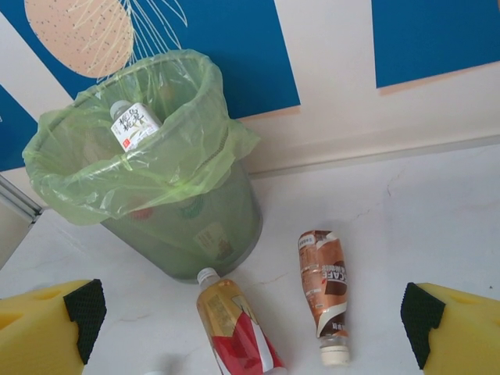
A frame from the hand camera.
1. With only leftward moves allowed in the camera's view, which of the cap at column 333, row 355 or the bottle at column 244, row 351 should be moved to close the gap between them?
the cap
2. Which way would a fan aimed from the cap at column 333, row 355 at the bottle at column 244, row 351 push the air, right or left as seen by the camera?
left
